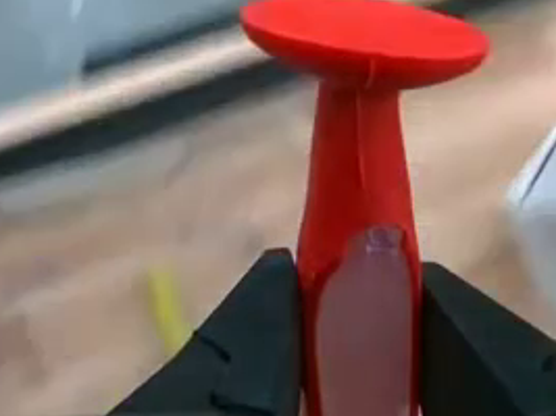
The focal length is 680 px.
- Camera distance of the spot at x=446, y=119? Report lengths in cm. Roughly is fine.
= 39
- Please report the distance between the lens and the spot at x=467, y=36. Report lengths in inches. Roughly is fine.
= 4
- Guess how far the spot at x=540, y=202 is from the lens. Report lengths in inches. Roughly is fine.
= 14
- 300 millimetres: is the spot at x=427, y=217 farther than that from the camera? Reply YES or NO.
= YES
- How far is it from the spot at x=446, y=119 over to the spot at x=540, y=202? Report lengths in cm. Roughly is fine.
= 8
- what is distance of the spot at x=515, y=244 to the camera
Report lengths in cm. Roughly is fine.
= 38
